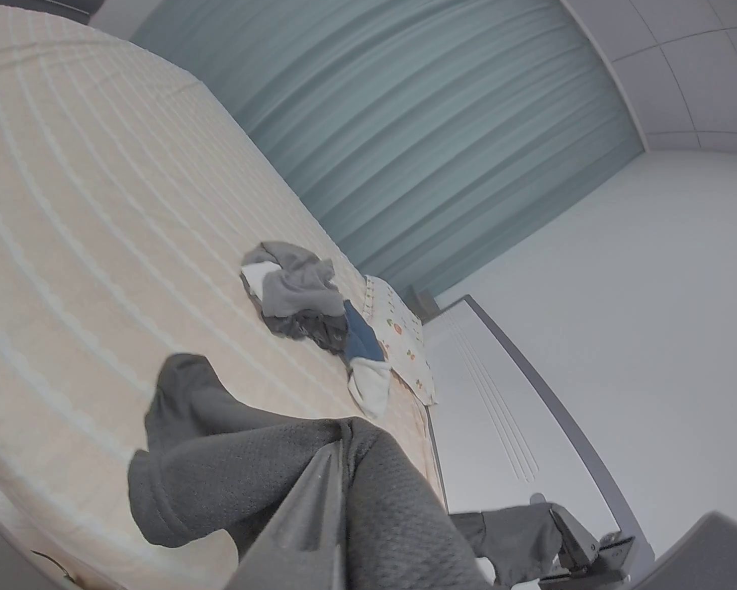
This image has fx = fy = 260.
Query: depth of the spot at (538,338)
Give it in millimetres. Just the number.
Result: 948
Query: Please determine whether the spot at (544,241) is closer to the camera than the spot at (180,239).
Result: nope
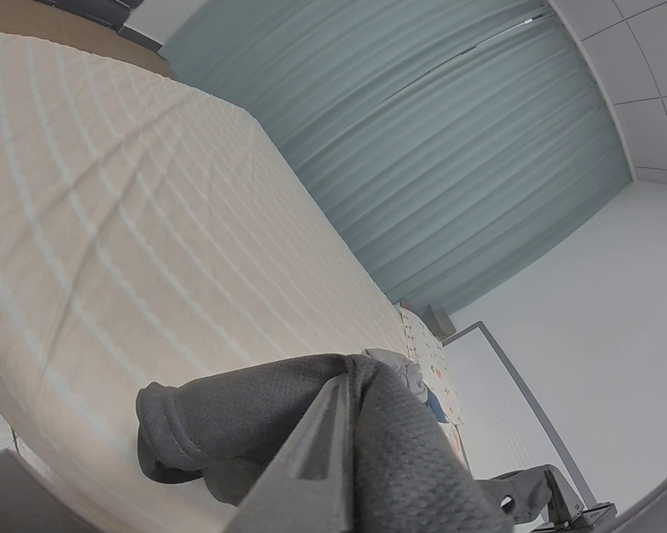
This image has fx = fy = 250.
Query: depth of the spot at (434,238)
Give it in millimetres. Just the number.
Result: 1790
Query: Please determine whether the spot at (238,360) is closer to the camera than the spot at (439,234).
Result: yep
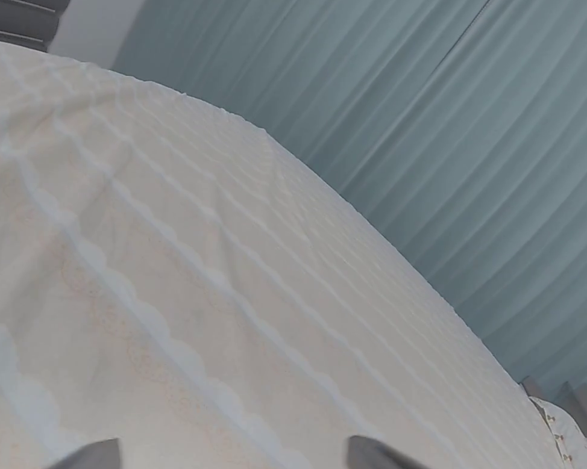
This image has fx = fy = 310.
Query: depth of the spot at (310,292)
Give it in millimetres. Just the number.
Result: 319
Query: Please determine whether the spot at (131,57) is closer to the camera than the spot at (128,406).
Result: nope
